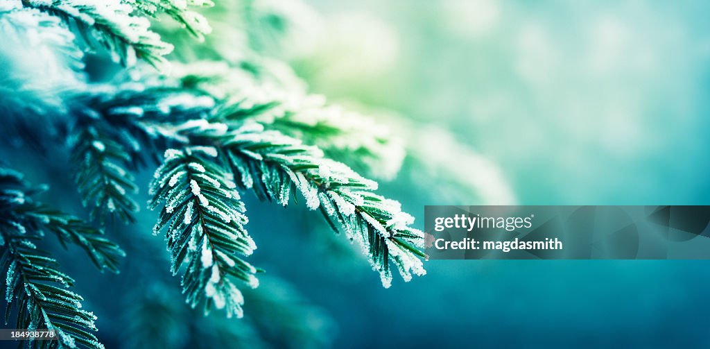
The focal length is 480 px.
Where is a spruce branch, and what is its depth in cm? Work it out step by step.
Pixel: (295, 114)
Edge pixels: (175, 66), (401, 161)
Apparent size = √((401 − 175)² + (161 − 66)²) = 245 px
Physical size ≈ 13.8 cm
Depth = focal length × physical size / apparent size = 480 × 13.8 / 245 = 27.0 cm
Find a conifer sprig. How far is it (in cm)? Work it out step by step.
Pixel: (327, 195)
Edge pixels: (229, 132), (422, 257)
Apparent size = √((422 − 229)² + (257 − 132)²) = 230 px
Physical size ≈ 9.5 cm
Depth = focal length × physical size / apparent size = 480 × 9.5 / 230 = 19.8 cm
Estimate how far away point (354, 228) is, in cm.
19.1
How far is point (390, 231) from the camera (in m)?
0.190
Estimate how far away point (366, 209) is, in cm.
19.3
